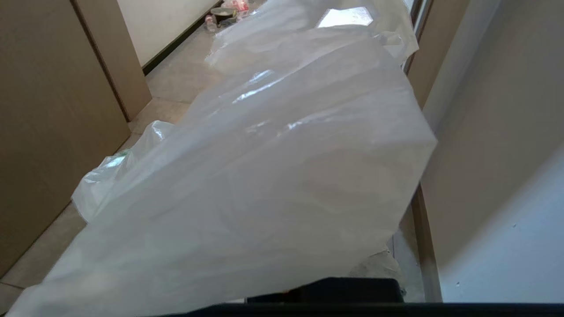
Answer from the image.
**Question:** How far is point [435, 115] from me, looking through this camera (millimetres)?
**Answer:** About 821 millimetres.

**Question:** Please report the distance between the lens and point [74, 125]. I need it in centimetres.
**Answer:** Around 87.7 centimetres.

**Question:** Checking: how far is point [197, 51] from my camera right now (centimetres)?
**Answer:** About 168.1 centimetres.

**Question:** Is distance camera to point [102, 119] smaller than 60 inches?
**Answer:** Yes.

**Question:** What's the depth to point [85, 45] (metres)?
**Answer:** It's 0.881 metres away.

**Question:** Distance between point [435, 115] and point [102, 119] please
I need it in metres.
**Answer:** That's roughly 1.077 metres.

